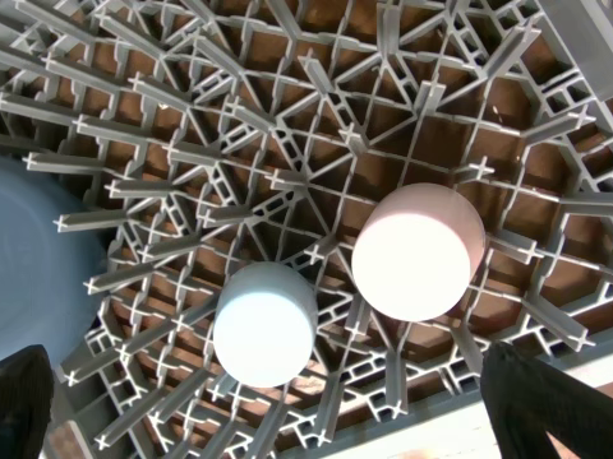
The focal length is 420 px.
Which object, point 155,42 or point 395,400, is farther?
point 155,42

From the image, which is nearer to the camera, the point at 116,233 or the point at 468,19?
the point at 468,19

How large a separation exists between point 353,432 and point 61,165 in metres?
0.321

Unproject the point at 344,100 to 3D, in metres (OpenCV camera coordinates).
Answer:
(0.028, -0.099, 0.319)

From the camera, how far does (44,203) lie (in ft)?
1.017

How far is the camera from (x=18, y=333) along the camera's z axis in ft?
0.926

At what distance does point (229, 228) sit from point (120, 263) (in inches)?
4.62

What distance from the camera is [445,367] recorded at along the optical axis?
0.324 m

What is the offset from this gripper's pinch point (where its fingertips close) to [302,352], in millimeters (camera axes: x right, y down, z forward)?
(6, 35, 139)

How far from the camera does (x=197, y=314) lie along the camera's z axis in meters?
0.295

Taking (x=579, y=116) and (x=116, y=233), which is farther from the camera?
(x=116, y=233)

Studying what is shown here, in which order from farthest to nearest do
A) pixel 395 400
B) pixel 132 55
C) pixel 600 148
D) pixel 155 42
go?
pixel 132 55 > pixel 155 42 > pixel 600 148 > pixel 395 400

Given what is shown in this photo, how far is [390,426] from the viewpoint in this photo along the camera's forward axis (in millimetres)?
324

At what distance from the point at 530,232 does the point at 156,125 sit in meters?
0.318

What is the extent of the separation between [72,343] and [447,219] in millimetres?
282

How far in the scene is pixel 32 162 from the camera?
0.292 m

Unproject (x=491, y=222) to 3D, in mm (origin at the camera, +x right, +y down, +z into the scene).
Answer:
(133, -5, 312)

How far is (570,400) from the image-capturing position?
73 mm

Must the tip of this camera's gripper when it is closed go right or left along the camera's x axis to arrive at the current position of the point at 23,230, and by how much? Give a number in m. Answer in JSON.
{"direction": "left", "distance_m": 0.207}

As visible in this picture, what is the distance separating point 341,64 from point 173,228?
0.200 m

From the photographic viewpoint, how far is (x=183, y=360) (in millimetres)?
380

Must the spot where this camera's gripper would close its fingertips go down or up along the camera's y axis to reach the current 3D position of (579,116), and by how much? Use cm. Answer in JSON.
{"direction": "up", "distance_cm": 9.4}

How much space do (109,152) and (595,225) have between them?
0.398m

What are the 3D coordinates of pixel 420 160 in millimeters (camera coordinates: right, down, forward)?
(86, -53, 322)

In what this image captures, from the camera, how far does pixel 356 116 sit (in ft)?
1.064

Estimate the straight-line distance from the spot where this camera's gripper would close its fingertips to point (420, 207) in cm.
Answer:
14.7

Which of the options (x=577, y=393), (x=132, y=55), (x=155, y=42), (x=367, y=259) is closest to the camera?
(x=577, y=393)
